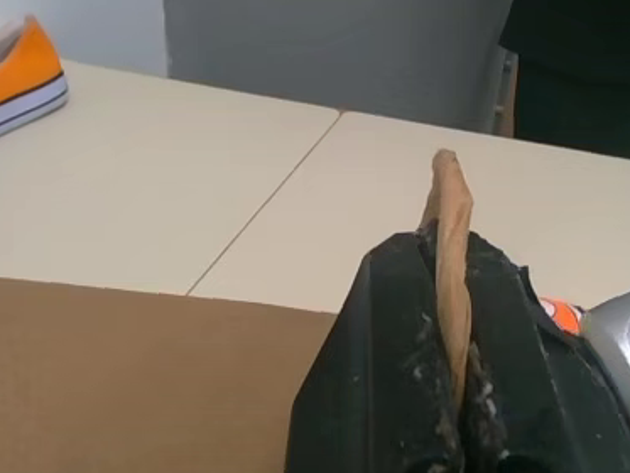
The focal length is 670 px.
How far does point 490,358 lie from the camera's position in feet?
0.201

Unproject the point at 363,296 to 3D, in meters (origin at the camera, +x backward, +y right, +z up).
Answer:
(-0.071, 0.005, -0.006)

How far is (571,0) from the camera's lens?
84.8 centimetres

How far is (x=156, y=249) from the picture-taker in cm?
45.6

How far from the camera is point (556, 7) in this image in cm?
86.3

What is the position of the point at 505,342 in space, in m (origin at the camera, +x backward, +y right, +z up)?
(-0.063, 0.018, -0.010)

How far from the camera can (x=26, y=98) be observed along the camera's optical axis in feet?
1.968

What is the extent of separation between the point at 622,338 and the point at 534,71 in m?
0.819

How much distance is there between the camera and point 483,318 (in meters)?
0.066

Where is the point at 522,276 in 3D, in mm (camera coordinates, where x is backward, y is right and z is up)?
(-78, 25, -5)

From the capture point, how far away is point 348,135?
60.6 cm

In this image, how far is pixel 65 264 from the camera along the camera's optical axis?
440 mm

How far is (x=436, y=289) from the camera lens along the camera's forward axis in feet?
0.231

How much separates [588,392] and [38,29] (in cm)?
66.5
